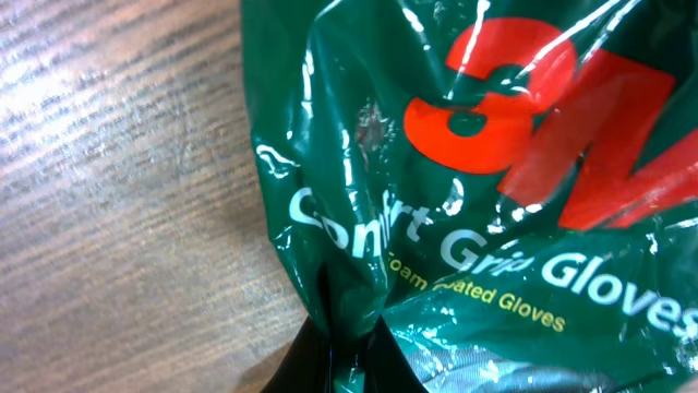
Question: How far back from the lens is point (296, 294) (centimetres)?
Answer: Roughly 9.4 centimetres.

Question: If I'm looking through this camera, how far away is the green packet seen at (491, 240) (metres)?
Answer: Roughly 0.084 metres.

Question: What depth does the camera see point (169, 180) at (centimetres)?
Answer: Roughly 7.9 centimetres.

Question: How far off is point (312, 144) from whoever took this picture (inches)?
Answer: Roughly 2.8 inches.

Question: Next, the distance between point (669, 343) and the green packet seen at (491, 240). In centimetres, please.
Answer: Roughly 6.7 centimetres.

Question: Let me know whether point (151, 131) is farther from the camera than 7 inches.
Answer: No.

